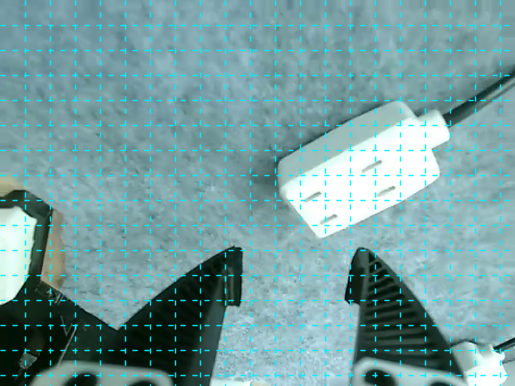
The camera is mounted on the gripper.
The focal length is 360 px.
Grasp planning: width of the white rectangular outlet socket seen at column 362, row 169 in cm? 3.5
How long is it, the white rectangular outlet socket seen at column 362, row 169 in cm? 5.9
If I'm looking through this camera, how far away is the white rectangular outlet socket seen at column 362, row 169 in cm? 12.4
